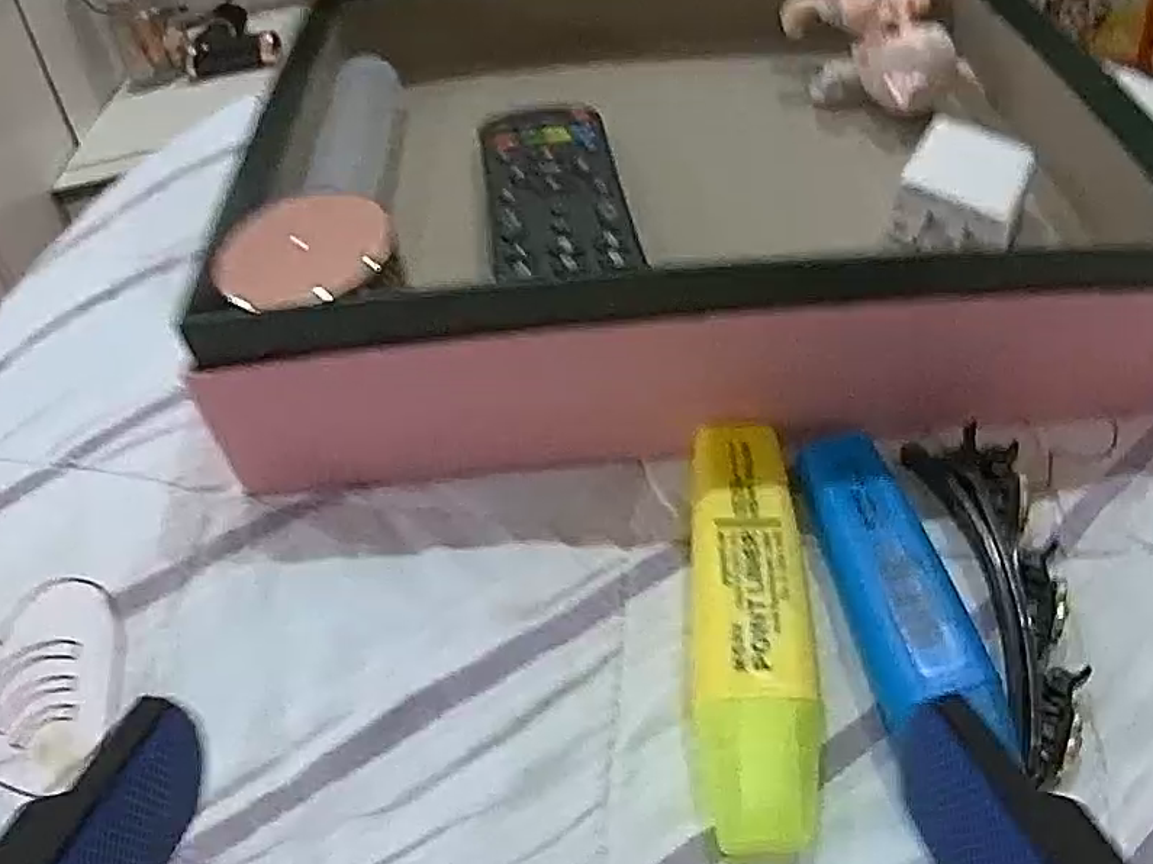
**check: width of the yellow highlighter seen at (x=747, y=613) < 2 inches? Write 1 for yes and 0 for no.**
1

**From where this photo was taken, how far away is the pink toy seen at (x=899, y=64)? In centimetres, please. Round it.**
about 29 centimetres

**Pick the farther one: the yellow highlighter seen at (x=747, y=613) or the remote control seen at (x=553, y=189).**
the remote control

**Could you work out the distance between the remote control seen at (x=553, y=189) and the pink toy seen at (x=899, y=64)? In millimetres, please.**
about 143 millimetres

